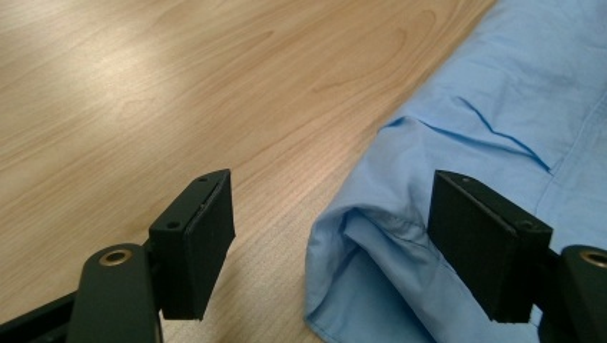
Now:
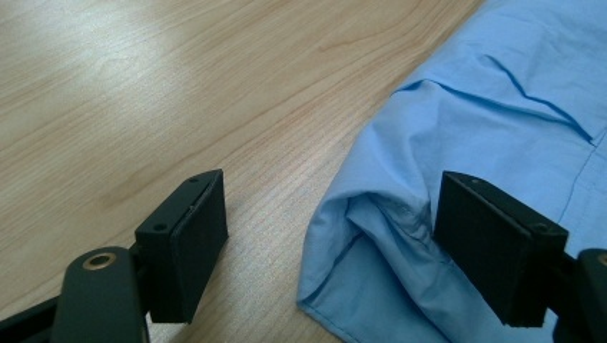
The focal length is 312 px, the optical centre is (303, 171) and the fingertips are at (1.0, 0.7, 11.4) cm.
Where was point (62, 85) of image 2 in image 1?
[89, 124]
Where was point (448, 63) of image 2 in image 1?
[426, 103]
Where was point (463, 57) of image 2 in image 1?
[438, 98]
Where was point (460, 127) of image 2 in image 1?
[440, 157]
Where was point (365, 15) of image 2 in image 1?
[354, 58]
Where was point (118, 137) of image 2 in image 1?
[138, 172]
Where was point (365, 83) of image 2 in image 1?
[354, 121]
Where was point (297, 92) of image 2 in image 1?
[294, 129]
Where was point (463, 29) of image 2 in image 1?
[438, 72]
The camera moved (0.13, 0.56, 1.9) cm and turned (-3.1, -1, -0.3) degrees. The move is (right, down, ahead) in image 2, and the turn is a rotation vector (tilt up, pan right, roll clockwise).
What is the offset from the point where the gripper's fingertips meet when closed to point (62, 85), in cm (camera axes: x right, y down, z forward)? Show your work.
In image 1: (89, 124)
Lens distortion: small
Without the rotation = (89, 124) rotated by (3.1, 1, 0.3) degrees = (95, 106)
Parallax in x = 95 - 62 = 33 px
Pixels from centre = 95 - 303 = -208 px
Depth = (focal length * move right - pixels from centre * move ahead) / parallax = (312 * 0.13 - (-208) * 1.9) / 33 = (40.56 - (-395.2)) / 33 = 435.76 / 33 = 13.2 cm
Right of the camera = (x - centre x) * depth / focal length = (62 - 303) * 13.2 / 312 = -10.2 cm
Down from the camera = (y - centre y) * depth / focal length = (85 - 171) * 13.2 / 312 = -3.6 cm
Offset = (right, down, depth) - fingertips = (-10.2, -3.6, 13.2) - (1.0, 0.7, 11.4) = (-11.2, -4.3, 1.8) cm
Between the fingers? no
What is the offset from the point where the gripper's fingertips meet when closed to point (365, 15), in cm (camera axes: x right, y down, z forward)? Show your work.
In image 1: (354, 58)
Lens distortion: small
Without the rotation = (354, 58) rotated by (3.1, 1, 0.3) degrees = (361, 38)
Parallax in y = 38 - 15 = 23 px
Pixels from centre = 38 - 171 = -133 px
Depth = (focal length * move down - pixels from centre * move ahead) / parallax = (312 * 0.56 - (-133) * 1.9) / 23 = (174.72 - (-252.7)) / 23 = 427.42 / 23 = 18.6 cm
Right of the camera = (x - centre x) * depth / focal length = (365 - 303) * 18.6 / 312 = 3.7 cm
Down from the camera = (y - centre y) * depth / focal length = (15 - 171) * 18.6 / 312 = -9.3 cm
Offset = (right, down, depth) - fingertips = (3.7, -9.3, 18.6) - (1.0, 0.7, 11.4) = (2.7, -10.0, 7.2) cm
Between the fingers? no
